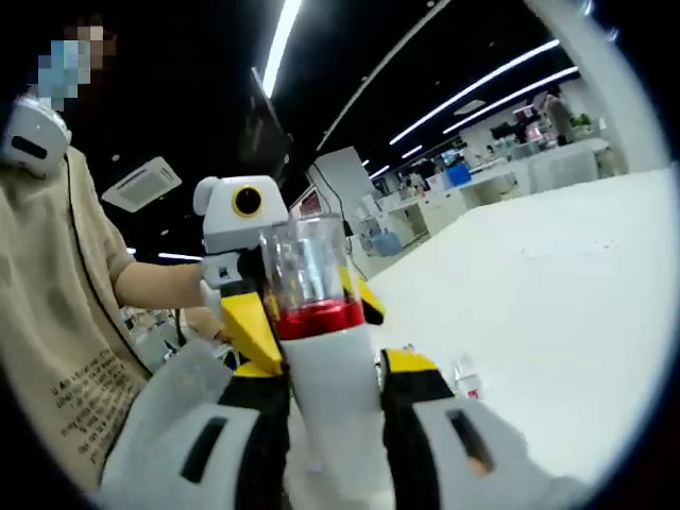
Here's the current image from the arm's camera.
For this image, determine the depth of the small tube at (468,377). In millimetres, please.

206 mm.

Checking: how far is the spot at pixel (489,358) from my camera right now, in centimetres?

21.2 cm.

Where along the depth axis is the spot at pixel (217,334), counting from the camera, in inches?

47.1 in.

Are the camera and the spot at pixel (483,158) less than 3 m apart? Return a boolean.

False

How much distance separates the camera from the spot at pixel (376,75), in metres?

2.525 m.

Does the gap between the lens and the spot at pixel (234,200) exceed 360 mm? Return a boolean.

False

